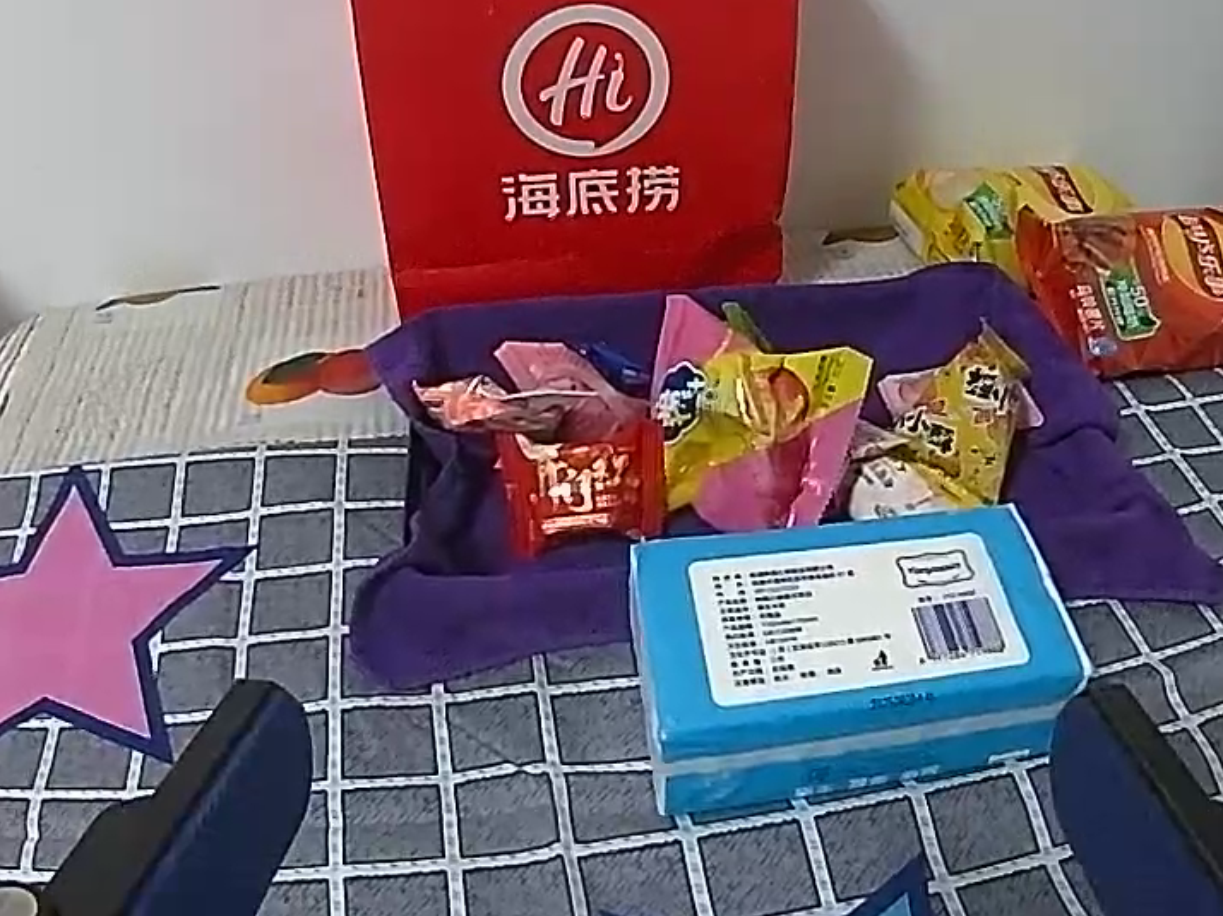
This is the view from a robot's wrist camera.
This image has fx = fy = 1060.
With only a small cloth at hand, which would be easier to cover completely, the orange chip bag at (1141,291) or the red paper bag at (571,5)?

the orange chip bag

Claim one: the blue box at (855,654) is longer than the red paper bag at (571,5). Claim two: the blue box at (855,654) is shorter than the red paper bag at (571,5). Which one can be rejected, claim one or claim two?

claim one

